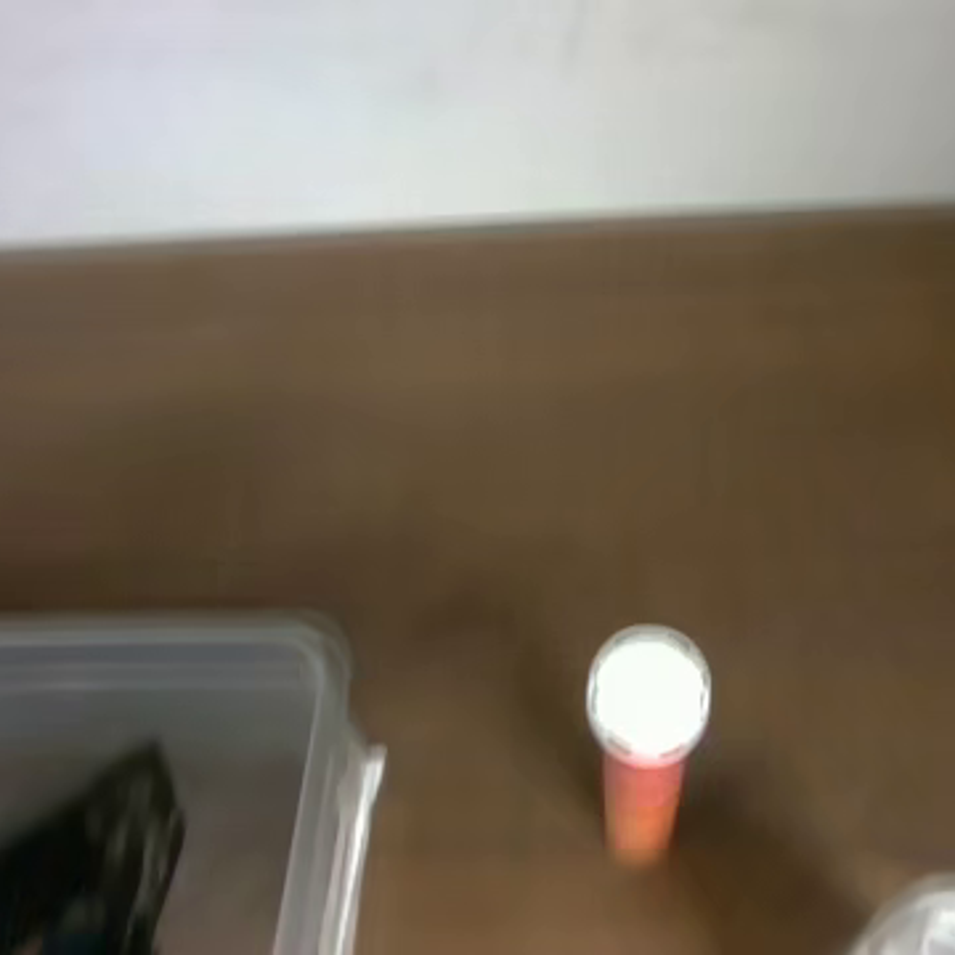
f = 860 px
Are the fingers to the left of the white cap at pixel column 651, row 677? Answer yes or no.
yes

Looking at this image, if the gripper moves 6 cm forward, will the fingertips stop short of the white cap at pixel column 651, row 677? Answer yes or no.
yes

